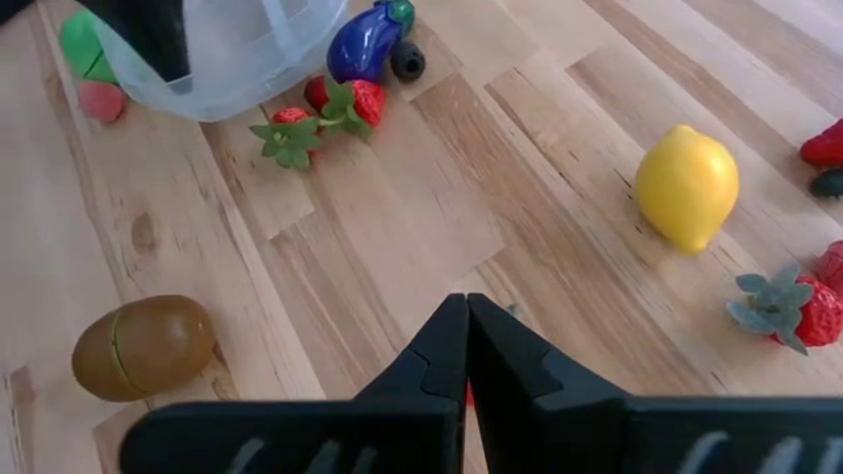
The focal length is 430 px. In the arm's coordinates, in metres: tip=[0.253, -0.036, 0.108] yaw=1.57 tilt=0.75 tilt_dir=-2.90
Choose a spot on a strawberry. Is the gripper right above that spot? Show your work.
Strawberry: at (792, 310)
Going straight down, the gripper lands at: (500, 358)
Error right in the picture ≈ 0.125 m
Error up in the picture ≈ 0.015 m
Picture right, in the arm's axes = (cos(yaw), sin(yaw)) = (cos(1.57), sin(1.57)) = (0.001, 1.000)
Picture up, in the arm's axes = (-sin(yaw), cos(yaw)) = (-1.000, 0.001)
Move = error right × picture right + error up × picture up = 0.125 × (0.001, 1.000) + 0.015 × (-1.000, 0.001) = (-0.015, 0.125) m
Goal = tip + move = (0.253, -0.036) + (-0.015, 0.125) = (0.238, 0.089) m
Distance to move = √((-0.015)² + 0.125²) = 0.126 m
Lined up (within 0.02 m)? 0.126 ≥ 0.02, so no
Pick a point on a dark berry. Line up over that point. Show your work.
Dark berry: at (408, 61)
Going straight down, the gripper lands at: (500, 358)
Error right in the picture ≈ -0.048 m
Error up in the picture ≈ 0.184 m
Picture right, in the arm's axes = (cos(yaw), sin(yaw)) = (cos(1.57), sin(1.57)) = (0.001, 1.000)
Picture up, in the arm's axes = (-sin(yaw), cos(yaw)) = (-1.000, 0.001)
Move = error right × picture right + error up × picture up = -0.048 × (0.001, 1.000) + 0.184 × (-1.000, 0.001) = (-0.184, -0.048) m
Goal = tip + move = (0.253, -0.036) + (-0.184, -0.048) = (0.069, -0.084) m
Distance to move = √((-0.184)² + (-0.048)²) = 0.190 m
Lined up already (within 0.02 m)? 0.190 ≥ 0.02, so no
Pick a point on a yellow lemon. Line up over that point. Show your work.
Yellow lemon: at (686, 178)
Going straight down, the gripper lands at: (500, 358)
Error right in the picture ≈ 0.092 m
Error up in the picture ≈ 0.076 m
Picture right, in the arm's axes = (cos(yaw), sin(yaw)) = (cos(1.57), sin(1.57)) = (0.001, 1.000)
Picture up, in the arm's axes = (-sin(yaw), cos(yaw)) = (-1.000, 0.001)
Move = error right × picture right + error up × picture up = 0.092 × (0.001, 1.000) + 0.076 × (-1.000, 0.001) = (-0.076, 0.092) m
Goal = tip + move = (0.253, -0.036) + (-0.076, 0.092) = (0.177, 0.056) m
Distance to move = √((-0.076)² + 0.092²) = 0.119 m
Lined up already (within 0.02 m)? 0.119 ≥ 0.02, so no
